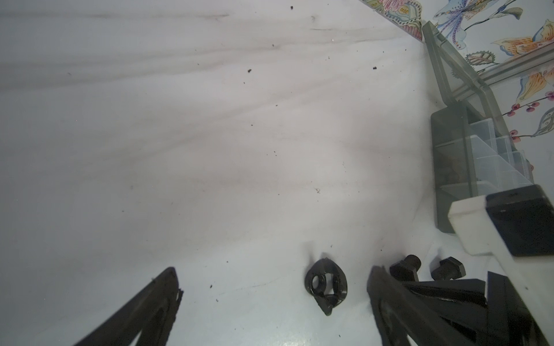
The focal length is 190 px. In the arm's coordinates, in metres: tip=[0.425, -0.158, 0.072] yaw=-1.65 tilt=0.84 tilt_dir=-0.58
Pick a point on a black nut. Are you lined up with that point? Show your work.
Black nut: pixel (451, 269)
Going straight down, the gripper lands at: (236, 258)
Gap right in the picture ~ 0.284 m
Gap up in the picture ~ -0.034 m
Picture right, in the arm's axes = (cos(yaw), sin(yaw)) = (cos(-1.65), sin(-1.65)) = (-0.079, -0.997)
Picture up, in the arm's axes = (-sin(yaw), cos(yaw)) = (0.997, -0.079)
Move = gap right * picture right + gap up * picture up = 0.284 * (-0.079, -0.997) + (-0.034) * (0.997, -0.079) = (-0.056, -0.280) m
Goal = tip + move = (0.425, -0.158) + (-0.056, -0.280) = (0.369, -0.438) m
Distance to move = sqrt((-0.056)**2 + (-0.280)**2) = 0.286 m
Lined up (within 0.02 m)? 0.286 >= 0.02, so no
